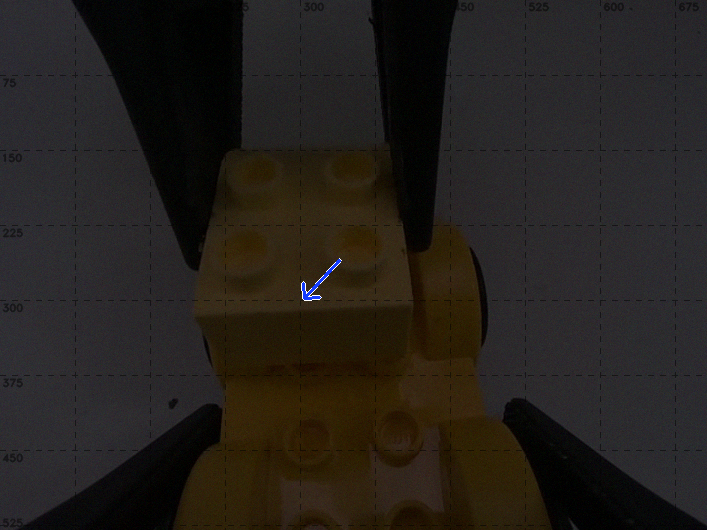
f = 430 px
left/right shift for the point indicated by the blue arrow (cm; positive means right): -0.9
